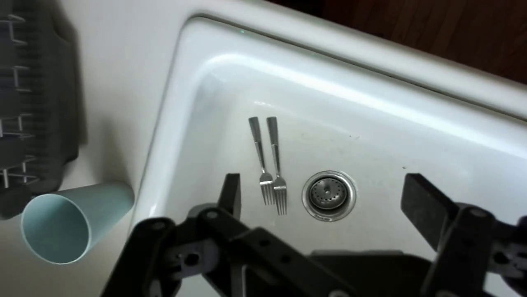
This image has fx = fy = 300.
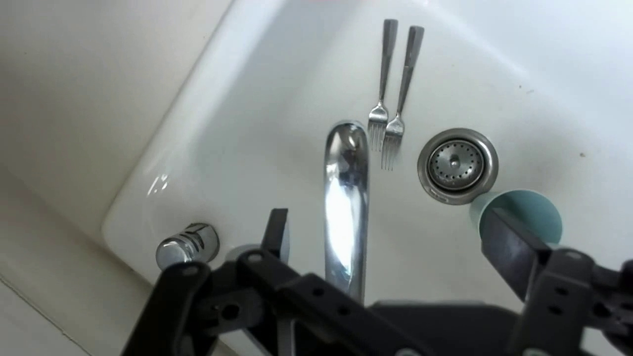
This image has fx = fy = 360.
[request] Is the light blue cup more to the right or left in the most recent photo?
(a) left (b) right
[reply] b
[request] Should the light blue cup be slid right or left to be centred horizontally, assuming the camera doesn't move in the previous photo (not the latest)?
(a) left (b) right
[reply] b
